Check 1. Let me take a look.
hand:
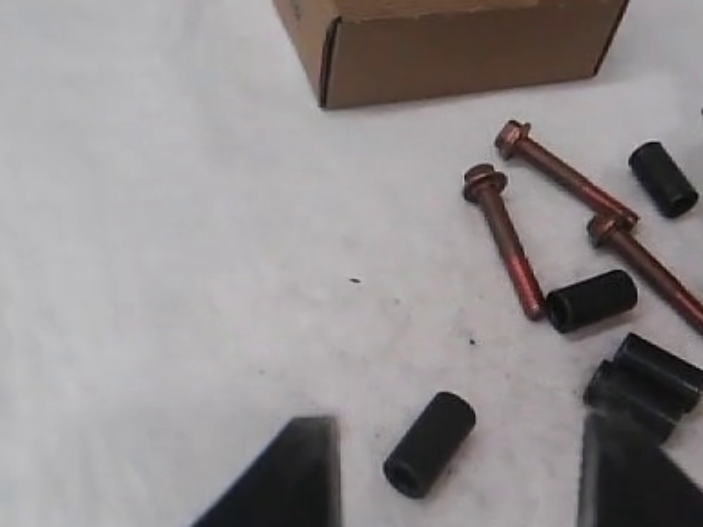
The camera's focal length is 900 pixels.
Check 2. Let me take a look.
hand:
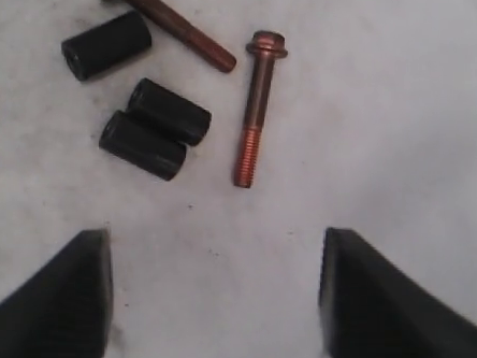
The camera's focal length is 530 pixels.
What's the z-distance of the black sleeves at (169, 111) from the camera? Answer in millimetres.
226 millimetres
